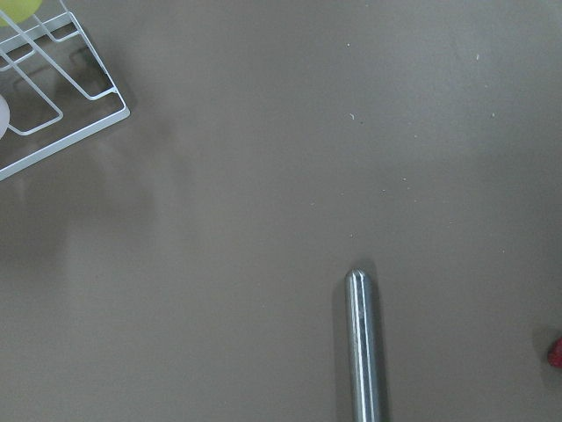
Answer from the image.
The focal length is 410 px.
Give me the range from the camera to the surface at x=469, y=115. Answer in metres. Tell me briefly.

The camera is 0.435 m from the surface at x=469, y=115.

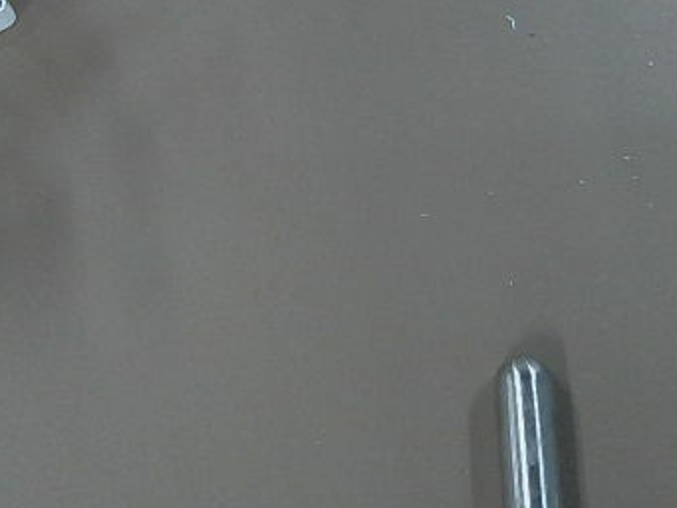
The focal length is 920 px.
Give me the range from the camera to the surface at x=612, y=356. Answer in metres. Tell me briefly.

The camera is 0.396 m from the surface at x=612, y=356.

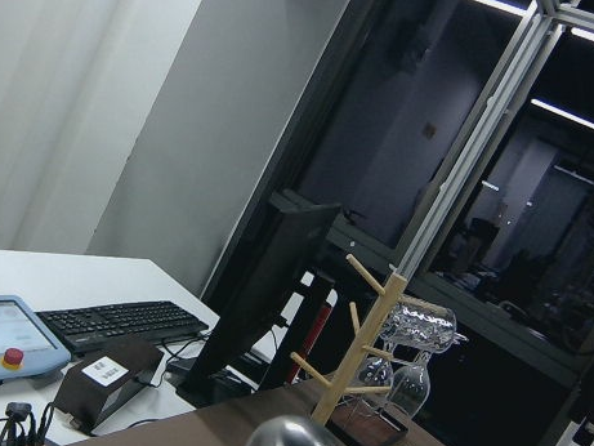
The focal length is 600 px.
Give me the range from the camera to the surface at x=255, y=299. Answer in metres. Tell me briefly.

The camera is 1.037 m from the surface at x=255, y=299.

